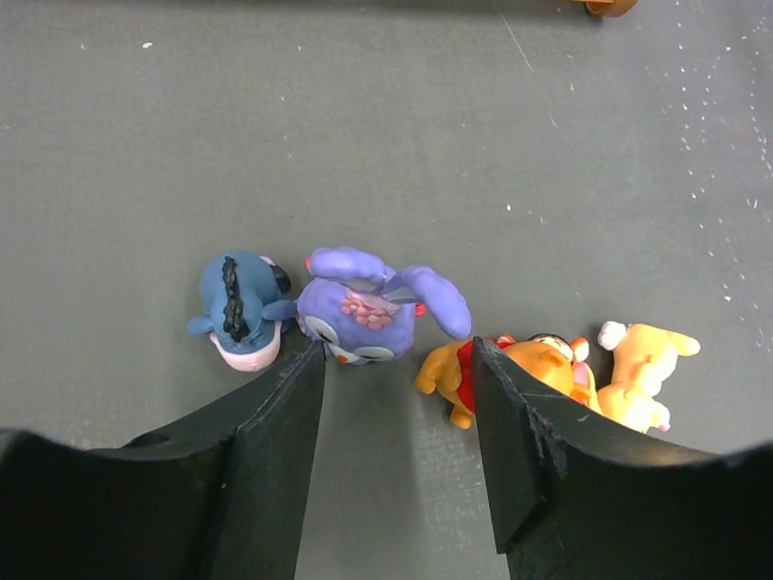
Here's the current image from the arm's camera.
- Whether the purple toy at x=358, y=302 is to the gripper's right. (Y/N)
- N
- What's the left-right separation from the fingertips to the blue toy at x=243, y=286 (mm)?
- left by 46 mm
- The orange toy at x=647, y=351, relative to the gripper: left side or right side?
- right
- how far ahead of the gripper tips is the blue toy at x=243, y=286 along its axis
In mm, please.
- 10 mm
